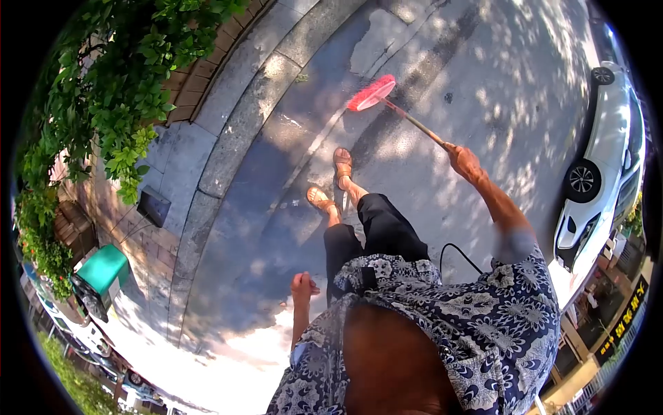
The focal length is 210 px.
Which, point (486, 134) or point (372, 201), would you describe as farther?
point (486, 134)

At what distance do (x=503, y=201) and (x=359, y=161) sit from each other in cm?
105.3

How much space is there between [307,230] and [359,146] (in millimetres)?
690

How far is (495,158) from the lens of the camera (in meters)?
1.419

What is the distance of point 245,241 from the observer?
60.33 inches

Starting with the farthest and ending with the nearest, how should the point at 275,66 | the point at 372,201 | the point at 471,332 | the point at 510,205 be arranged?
the point at 275,66
the point at 372,201
the point at 510,205
the point at 471,332

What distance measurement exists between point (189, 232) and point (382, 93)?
165.6 cm

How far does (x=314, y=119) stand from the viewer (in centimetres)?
120.6

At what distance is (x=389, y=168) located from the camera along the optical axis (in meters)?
1.387

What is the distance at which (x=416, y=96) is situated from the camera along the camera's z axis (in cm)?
119.0

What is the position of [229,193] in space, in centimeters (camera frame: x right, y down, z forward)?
(-75.1, -9.5, 136.7)

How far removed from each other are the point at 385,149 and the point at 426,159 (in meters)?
0.338

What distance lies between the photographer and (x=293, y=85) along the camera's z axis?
110.9cm

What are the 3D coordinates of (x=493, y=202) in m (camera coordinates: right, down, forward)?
(0.364, -0.011, 0.394)

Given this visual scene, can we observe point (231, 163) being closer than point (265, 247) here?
Yes

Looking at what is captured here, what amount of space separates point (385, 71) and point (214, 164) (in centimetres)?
124.5

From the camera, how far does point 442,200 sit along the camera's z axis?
1.522 meters

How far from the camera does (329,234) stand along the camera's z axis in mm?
947

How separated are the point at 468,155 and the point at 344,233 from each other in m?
0.593

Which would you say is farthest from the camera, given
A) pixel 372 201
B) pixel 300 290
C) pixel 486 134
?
pixel 486 134

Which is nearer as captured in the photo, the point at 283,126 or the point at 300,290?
the point at 300,290

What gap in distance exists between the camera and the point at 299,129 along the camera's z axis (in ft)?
4.080

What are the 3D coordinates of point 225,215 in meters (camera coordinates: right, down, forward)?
(-0.827, 0.066, 1.437)
